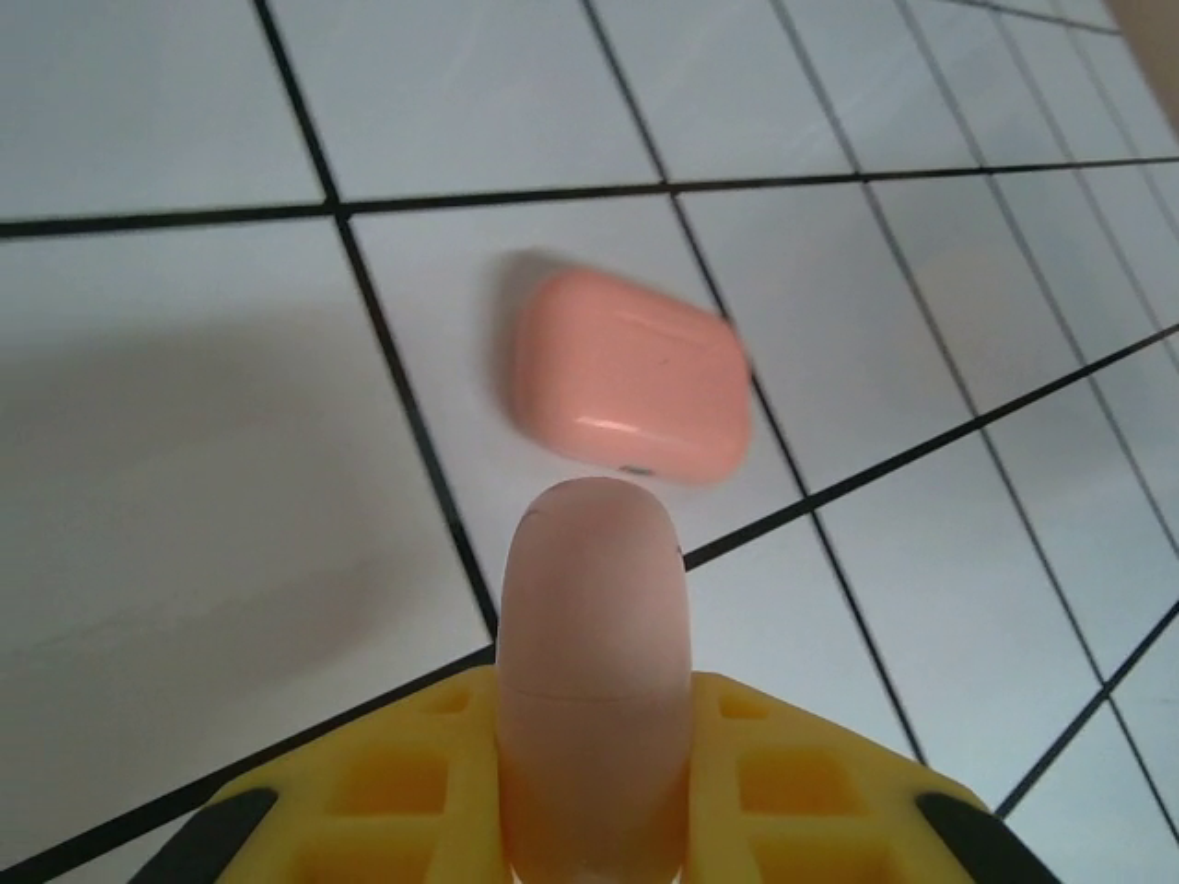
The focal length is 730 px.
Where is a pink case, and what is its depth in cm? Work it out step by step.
Pixel: (632, 378)
Edge pixels: (516, 348), (749, 405)
Size in pixels = √((749 - 516)² + (405 - 348)²) = 240 px
Real size ≈ 5.7 cm
Depth = focal length × real size / size in pixels = 730 × 5.7 / 240 = 17.3 cm
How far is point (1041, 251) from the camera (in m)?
0.331
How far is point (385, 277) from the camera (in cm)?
15.8
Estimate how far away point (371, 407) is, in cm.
14.7
